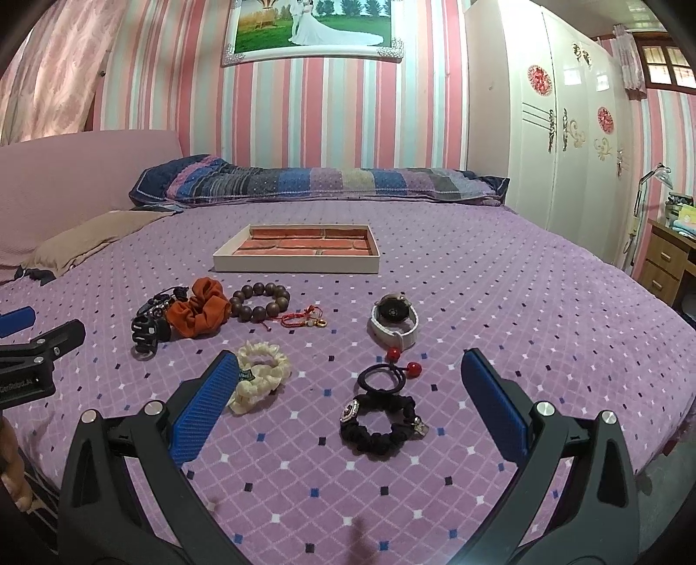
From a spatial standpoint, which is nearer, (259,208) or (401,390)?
(401,390)

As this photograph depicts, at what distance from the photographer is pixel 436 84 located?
5.139 ft

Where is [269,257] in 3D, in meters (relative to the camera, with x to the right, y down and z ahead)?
(-0.145, -0.035, 0.490)

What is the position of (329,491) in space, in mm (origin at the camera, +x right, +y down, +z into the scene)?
(-13, 165, 158)

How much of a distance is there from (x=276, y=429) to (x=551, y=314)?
43.7 centimetres

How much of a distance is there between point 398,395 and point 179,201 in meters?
1.50

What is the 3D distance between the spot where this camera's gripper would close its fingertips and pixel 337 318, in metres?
0.23

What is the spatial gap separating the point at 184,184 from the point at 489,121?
195.4 centimetres

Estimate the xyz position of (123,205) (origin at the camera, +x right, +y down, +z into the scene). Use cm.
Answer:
(-126.1, -39.9, 108.4)

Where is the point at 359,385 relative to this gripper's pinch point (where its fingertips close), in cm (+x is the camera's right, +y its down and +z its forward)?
(1.1, 6.5, 10.9)

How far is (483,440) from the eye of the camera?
0.19 metres

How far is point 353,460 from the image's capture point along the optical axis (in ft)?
0.60

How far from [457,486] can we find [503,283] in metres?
0.42

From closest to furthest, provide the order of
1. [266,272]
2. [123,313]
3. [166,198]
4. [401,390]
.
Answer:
[401,390]
[123,313]
[266,272]
[166,198]

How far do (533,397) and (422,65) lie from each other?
2175 millimetres

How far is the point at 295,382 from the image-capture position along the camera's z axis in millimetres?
252

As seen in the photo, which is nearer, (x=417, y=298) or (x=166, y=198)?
(x=417, y=298)

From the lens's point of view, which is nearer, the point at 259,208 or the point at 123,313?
the point at 123,313

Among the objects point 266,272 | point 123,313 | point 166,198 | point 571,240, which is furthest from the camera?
point 571,240

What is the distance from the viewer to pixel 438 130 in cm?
172.9

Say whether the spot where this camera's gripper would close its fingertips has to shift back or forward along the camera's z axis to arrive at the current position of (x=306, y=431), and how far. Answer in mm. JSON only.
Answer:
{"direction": "forward", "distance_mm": 76}

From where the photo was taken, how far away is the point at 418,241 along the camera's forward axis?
2.310ft

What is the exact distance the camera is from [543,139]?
1.18 m

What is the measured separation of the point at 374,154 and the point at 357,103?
41.0 centimetres

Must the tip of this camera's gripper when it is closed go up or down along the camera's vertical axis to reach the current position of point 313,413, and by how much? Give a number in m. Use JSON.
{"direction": "down", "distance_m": 0.088}

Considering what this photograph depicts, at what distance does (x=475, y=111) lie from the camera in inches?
60.72

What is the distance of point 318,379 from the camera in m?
0.26
